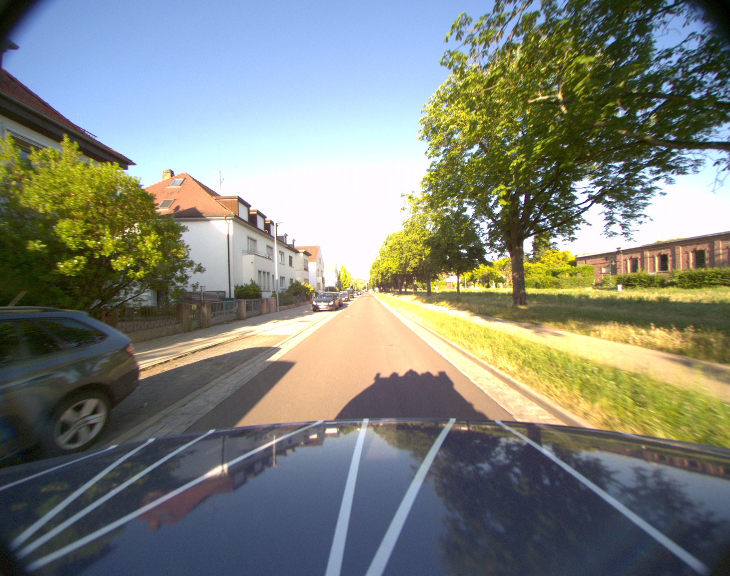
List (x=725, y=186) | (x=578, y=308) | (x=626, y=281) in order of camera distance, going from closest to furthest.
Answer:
(x=725, y=186) → (x=578, y=308) → (x=626, y=281)

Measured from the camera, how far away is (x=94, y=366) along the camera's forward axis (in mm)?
2795

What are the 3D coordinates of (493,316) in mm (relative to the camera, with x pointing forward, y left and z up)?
(12480, -6158, -1264)

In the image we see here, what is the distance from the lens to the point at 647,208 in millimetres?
11847

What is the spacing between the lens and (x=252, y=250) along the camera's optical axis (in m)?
23.2

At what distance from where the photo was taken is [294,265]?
36131 millimetres

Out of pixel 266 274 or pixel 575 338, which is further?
pixel 266 274

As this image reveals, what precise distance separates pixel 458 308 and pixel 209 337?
1480 centimetres

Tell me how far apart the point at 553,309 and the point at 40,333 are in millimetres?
16307

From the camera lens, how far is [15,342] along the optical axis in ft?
7.47

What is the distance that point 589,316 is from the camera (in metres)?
9.74

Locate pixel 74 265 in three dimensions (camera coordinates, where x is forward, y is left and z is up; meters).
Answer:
(5.80, 6.60, 0.58)

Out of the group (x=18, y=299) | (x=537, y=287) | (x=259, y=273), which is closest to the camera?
(x=18, y=299)

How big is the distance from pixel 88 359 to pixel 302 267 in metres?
35.1

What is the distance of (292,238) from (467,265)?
85.5 ft

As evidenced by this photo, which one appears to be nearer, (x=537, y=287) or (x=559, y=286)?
(x=559, y=286)

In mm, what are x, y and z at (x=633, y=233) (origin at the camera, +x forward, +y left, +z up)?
(11828, -12339, 2657)

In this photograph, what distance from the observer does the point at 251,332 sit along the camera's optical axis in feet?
35.4

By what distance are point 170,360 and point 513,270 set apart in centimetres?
1494

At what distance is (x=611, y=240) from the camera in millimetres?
12373

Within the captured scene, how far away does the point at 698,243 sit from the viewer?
35.4 m

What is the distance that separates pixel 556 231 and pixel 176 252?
666 inches

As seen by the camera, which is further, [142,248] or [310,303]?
[310,303]
